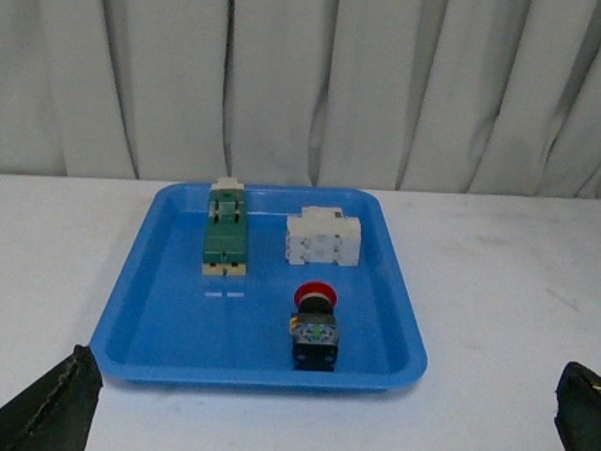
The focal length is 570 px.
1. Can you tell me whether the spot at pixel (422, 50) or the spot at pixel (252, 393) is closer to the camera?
spot at pixel (252, 393)
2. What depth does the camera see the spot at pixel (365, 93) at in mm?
683
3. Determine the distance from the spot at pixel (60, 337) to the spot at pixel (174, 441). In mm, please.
160
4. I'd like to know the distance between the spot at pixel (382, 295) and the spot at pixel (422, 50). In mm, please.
302
